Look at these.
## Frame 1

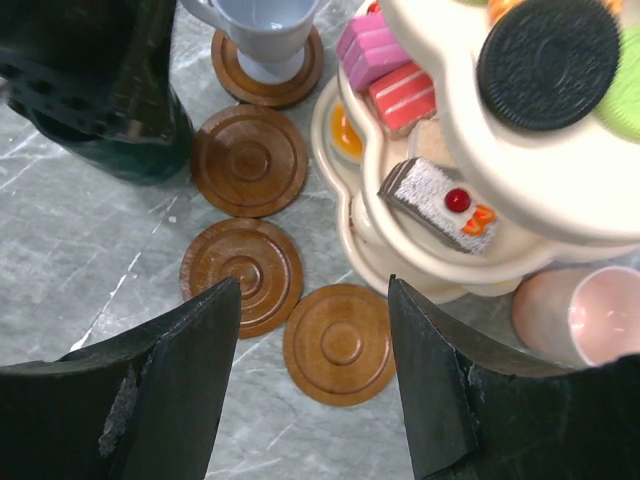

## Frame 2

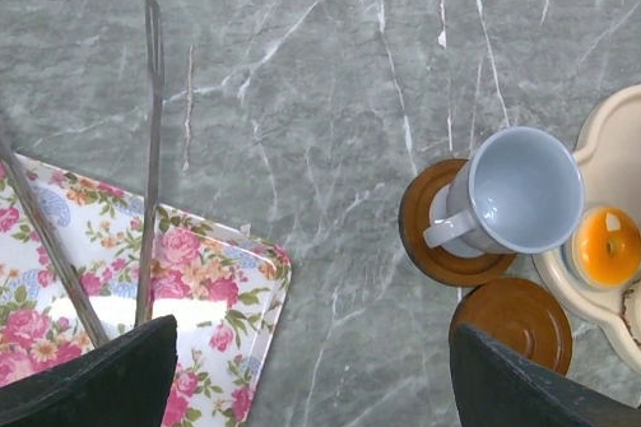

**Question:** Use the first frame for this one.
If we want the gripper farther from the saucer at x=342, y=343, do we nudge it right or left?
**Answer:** Left

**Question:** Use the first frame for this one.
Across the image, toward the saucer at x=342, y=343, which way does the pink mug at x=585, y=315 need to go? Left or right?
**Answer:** Left

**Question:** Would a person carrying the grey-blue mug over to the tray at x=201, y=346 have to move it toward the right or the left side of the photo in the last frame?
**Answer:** Left

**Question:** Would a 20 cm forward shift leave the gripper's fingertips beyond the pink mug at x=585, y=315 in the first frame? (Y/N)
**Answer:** Y

